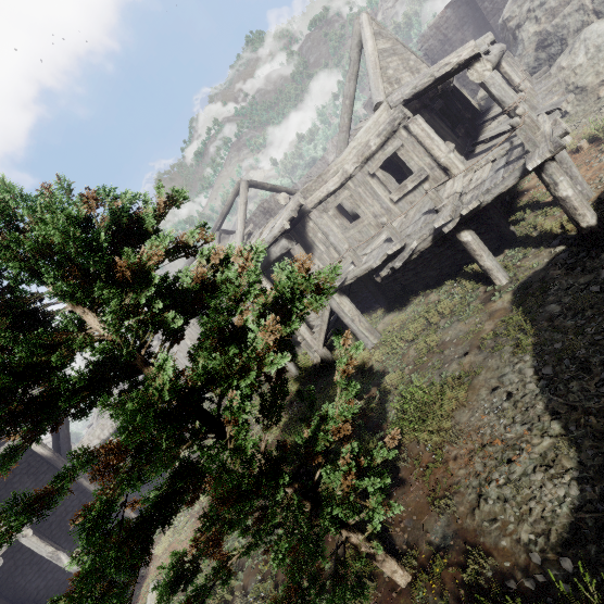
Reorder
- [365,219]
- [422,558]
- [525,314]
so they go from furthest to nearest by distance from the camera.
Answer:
[365,219], [525,314], [422,558]

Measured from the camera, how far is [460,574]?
4.75 m

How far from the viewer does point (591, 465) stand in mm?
4568

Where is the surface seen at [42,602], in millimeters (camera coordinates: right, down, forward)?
(-11394, 13247, 14750)

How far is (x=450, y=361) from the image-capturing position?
8614 millimetres

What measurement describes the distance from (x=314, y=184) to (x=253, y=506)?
36.0 ft

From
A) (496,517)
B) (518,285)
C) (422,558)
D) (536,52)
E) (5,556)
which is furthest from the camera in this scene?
(536,52)

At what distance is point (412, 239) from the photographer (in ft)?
32.4

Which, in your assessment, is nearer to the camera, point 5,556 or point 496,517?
point 496,517

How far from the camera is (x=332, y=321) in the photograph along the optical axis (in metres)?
15.2

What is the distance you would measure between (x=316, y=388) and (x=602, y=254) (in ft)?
31.8

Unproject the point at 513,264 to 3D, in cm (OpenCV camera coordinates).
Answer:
(582, -101, 956)

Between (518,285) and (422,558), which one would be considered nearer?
(422,558)

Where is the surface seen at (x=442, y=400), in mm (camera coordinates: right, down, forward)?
(3018, 2119, 7309)

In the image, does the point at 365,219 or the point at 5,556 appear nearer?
the point at 365,219

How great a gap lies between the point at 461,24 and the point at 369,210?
28.1 metres

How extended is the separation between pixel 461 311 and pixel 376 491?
6720mm

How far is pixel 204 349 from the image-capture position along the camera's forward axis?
3720 mm

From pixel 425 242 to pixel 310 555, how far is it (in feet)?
26.7

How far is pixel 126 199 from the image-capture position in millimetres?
4356

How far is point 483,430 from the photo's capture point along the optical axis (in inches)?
248

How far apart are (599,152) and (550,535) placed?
11574 millimetres

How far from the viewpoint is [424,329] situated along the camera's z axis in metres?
10.8
